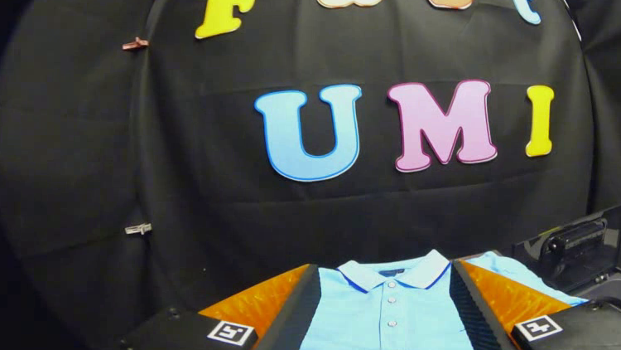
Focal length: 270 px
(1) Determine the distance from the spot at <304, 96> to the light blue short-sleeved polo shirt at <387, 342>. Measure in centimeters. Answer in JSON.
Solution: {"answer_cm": 73.3}
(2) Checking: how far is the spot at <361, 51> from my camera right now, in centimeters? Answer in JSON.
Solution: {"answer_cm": 75.4}
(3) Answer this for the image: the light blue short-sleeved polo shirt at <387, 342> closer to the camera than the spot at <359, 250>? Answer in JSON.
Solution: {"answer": true}
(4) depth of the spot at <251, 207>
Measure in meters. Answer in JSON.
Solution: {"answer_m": 0.853}
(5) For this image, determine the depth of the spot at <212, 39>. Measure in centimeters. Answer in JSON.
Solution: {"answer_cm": 77.7}
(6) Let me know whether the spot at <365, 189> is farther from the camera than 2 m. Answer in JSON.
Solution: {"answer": false}
